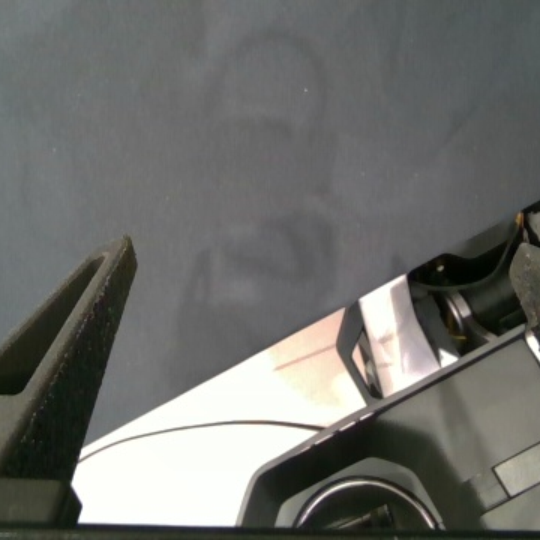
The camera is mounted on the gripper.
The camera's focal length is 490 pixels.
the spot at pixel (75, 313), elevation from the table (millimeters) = 177
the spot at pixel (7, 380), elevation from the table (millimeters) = 190
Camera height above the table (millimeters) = 270
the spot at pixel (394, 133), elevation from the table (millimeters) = 0
